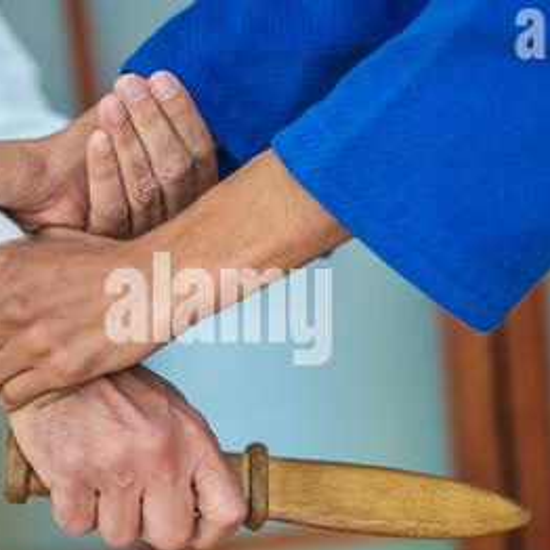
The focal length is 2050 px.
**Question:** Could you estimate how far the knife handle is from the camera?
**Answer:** Roughly 1136 mm.

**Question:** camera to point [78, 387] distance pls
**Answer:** I'd say 1155 mm.

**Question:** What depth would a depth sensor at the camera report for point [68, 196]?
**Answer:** It's about 1234 mm away.

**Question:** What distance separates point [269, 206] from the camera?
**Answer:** Close to 1092 mm.

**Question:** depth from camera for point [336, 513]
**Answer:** Its depth is about 1106 mm.

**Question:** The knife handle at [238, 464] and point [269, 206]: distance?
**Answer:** Somewhere around 148 mm.

